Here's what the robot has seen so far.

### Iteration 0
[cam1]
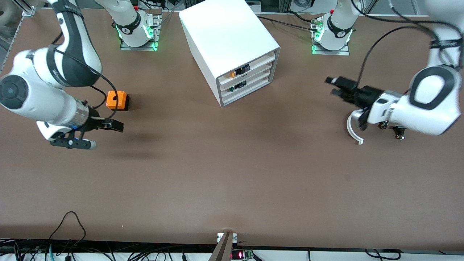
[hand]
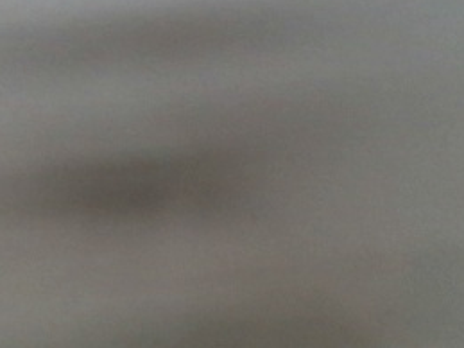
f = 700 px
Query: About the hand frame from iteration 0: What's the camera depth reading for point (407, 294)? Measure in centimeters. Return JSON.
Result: {"answer_cm": 44.4}
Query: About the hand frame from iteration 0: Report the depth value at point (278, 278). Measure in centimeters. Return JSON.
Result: {"answer_cm": 43.1}

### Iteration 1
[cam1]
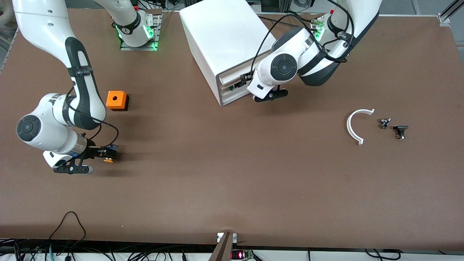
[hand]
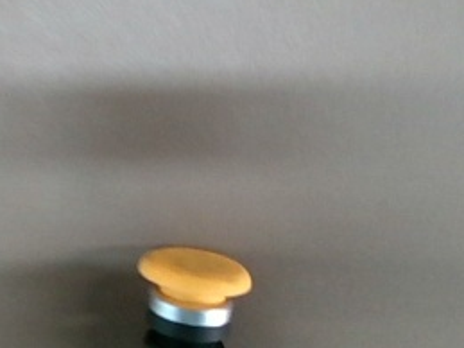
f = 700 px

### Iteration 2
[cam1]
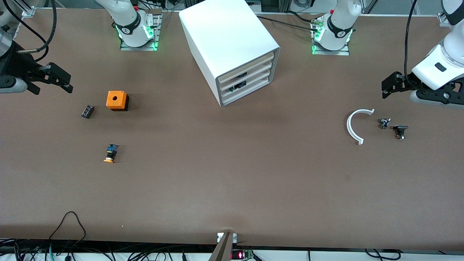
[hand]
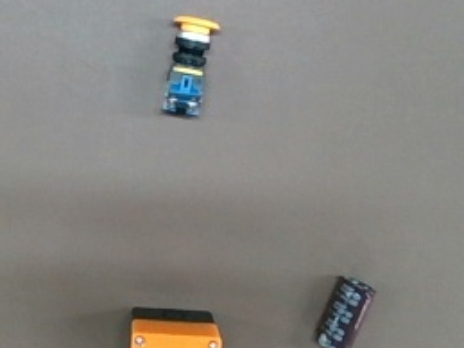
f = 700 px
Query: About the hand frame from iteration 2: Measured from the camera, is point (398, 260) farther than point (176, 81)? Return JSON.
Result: {"answer": true}
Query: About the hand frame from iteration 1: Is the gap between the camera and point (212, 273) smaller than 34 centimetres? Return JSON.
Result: {"answer": true}
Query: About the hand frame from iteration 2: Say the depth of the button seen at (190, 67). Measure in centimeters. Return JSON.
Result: {"answer_cm": 56.0}
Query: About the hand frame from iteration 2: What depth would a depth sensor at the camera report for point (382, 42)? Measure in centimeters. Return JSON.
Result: {"answer_cm": 61.4}
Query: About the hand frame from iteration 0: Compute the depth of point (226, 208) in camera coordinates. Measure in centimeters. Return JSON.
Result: {"answer_cm": 41.3}
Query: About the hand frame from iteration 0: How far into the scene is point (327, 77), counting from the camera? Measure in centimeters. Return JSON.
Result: {"answer_cm": 39.5}
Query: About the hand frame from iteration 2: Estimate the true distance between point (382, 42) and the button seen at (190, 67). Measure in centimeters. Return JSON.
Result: {"answer_cm": 17.1}
